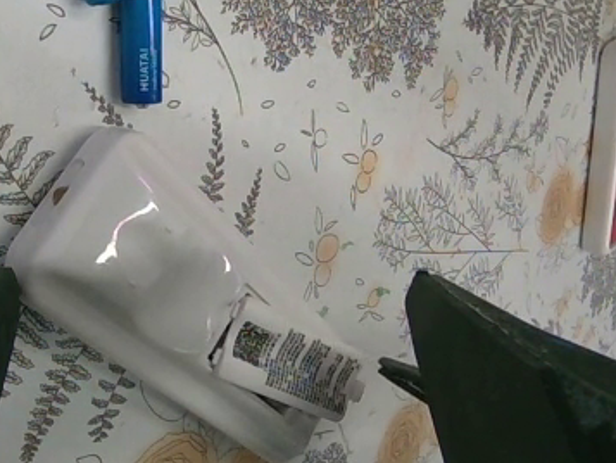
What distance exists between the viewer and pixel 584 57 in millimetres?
394

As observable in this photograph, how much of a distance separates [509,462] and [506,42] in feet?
0.836

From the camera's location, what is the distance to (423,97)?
0.276m

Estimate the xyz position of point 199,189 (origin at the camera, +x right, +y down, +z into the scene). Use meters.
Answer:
(-0.032, -0.012, 0.195)

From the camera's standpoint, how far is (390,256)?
284 mm

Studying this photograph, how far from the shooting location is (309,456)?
0.272 metres

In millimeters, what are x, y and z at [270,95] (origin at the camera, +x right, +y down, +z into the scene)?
(-12, -42, 209)

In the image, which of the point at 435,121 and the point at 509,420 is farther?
the point at 435,121

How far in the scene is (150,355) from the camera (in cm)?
16.9

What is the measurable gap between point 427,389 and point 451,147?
17.7cm

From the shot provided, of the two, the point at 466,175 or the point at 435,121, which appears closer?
the point at 435,121

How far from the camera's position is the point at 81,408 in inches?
7.08

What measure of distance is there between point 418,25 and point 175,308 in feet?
0.508

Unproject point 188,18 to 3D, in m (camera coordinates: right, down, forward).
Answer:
(-0.032, -0.058, 0.179)

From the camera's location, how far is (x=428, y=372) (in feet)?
0.467

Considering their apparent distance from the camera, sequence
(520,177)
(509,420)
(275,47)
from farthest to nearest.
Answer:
(520,177)
(275,47)
(509,420)

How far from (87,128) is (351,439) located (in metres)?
0.187

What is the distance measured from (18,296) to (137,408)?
63mm

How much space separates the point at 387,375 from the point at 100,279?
0.091m

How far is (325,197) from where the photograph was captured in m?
0.242

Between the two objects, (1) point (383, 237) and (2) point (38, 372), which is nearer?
(2) point (38, 372)

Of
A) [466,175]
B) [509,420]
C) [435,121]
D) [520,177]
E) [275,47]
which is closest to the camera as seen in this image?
[509,420]

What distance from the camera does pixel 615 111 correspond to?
0.414 m
